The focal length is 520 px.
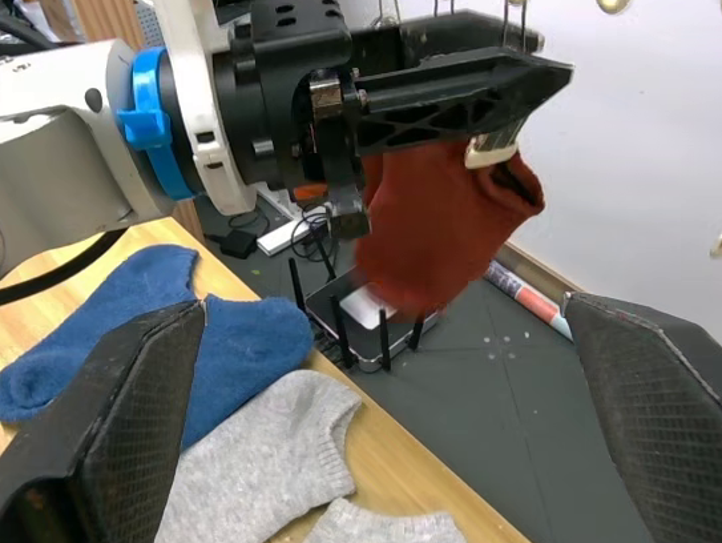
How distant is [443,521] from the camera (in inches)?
11.03

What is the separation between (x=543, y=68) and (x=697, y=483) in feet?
0.387

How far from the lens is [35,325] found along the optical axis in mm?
385

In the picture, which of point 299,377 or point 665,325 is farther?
point 299,377

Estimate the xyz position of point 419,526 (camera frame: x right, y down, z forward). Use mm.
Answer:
(31, 135, 279)

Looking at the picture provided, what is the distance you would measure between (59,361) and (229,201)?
0.834ft

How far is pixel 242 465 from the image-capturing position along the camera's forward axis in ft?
0.977

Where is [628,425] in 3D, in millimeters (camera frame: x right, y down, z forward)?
(43, 25, 85)

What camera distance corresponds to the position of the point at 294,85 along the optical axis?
144 mm

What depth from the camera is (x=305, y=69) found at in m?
0.143

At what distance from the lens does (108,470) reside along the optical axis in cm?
6.2

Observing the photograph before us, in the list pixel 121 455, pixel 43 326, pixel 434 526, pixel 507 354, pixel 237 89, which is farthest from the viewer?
pixel 507 354

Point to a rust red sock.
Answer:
[440,225]

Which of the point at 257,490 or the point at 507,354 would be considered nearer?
the point at 257,490

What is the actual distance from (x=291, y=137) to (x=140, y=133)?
0.144ft

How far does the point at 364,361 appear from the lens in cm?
102.1

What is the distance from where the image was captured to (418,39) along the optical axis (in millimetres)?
175
